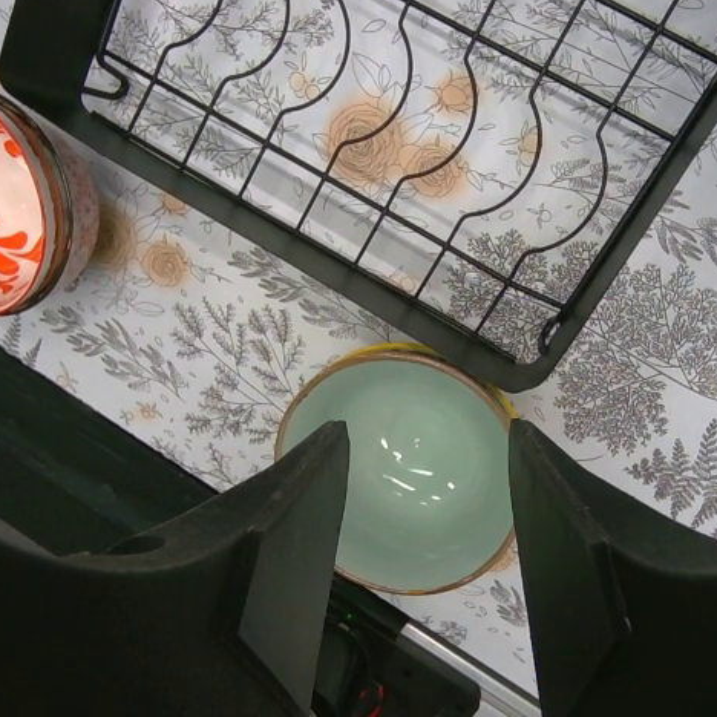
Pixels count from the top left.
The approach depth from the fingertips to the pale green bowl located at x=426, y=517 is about 2 in.
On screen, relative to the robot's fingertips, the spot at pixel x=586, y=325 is higher.
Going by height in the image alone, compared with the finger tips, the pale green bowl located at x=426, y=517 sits lower.
